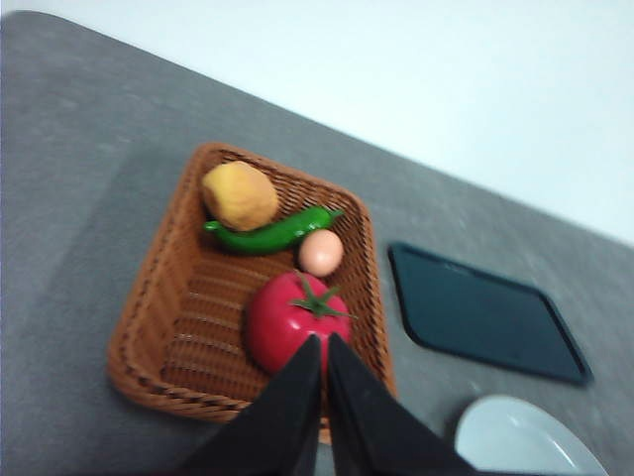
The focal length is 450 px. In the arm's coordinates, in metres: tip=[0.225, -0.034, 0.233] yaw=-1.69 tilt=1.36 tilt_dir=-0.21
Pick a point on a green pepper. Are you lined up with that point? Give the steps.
Green pepper: at (275, 237)
Where the gripper would land, going straight down: below the picture
Gap right in the picture: about 0.016 m
Gap up in the picture: about 0.285 m
Picture right, in the arm's axes = (cos(yaw), sin(yaw)) = (cos(-1.69), sin(-1.69)) = (-0.119, -0.993)
Picture up, in the arm's axes = (-sin(yaw), cos(yaw)) = (0.993, -0.119)
Move = gap right * picture right + gap up * picture up = 0.016 * (-0.119, -0.993) + 0.285 * (0.993, -0.119) = (0.281, -0.050) m
Goal = tip + move = (0.225, -0.034) + (0.281, -0.050) = (0.506, -0.084) m
Length of the move = sqrt(0.281^2 + (-0.050)^2) = 0.285 m
Lined up (within 0.02 m)? 0.285 >= 0.02, so no
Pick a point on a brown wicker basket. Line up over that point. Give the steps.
Brown wicker basket: at (179, 361)
Where the gripper would land, going straight down: below the picture
Gap right in the picture: about -0.031 m
Gap up in the picture: about 0.140 m
Picture right, in the arm's axes = (cos(yaw), sin(yaw)) = (cos(-1.69), sin(-1.69)) = (-0.119, -0.993)
Picture up, in the arm's axes = (-sin(yaw), cos(yaw)) = (0.993, -0.119)
Move = gap right * picture right + gap up * picture up = -0.031 * (-0.119, -0.993) + 0.140 * (0.993, -0.119) = (0.143, 0.014) m
Goal = tip + move = (0.225, -0.034) + (0.143, 0.014) = (0.368, -0.020) m
Length of the move = sqrt(0.143^2 + 0.014^2) = 0.144 m
Lined up already (within 0.02 m)? 0.144 >= 0.02, so no
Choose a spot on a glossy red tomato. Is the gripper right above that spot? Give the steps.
Glossy red tomato: at (280, 324)
Where the gripper would land, going straight down: below the picture
Gap right in the picture: about 0.026 m
Gap up in the picture: about 0.147 m
Picture right, in the arm's axes = (cos(yaw), sin(yaw)) = (cos(-1.69), sin(-1.69)) = (-0.119, -0.993)
Picture up, in the arm's axes = (-sin(yaw), cos(yaw)) = (0.993, -0.119)
Move = gap right * picture right + gap up * picture up = 0.026 * (-0.119, -0.993) + 0.147 * (0.993, -0.119) = (0.143, -0.043) m
Goal = tip + move = (0.225, -0.034) + (0.143, -0.043) = (0.368, -0.077) m
Length of the move = sqrt(0.143^2 + (-0.043)^2) = 0.149 m
Lined up (within 0.02 m)? 0.149 >= 0.02, so no
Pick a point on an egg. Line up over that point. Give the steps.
Egg: at (322, 247)
Where the gripper would land, going straight down: below the picture
Gap right in the picture: about 0.062 m
Gap up in the picture: about 0.278 m
Picture right, in the arm's axes = (cos(yaw), sin(yaw)) = (cos(-1.69), sin(-1.69)) = (-0.119, -0.993)
Picture up, in the arm's axes = (-sin(yaw), cos(yaw)) = (0.993, -0.119)
Move = gap right * picture right + gap up * picture up = 0.062 * (-0.119, -0.993) + 0.278 * (0.993, -0.119) = (0.269, -0.095) m
Goal = tip + move = (0.225, -0.034) + (0.269, -0.095) = (0.494, -0.129) m
Length of the move = sqrt(0.269^2 + (-0.095)^2) = 0.285 m
Lined up already (within 0.02 m)? 0.285 >= 0.02, so no
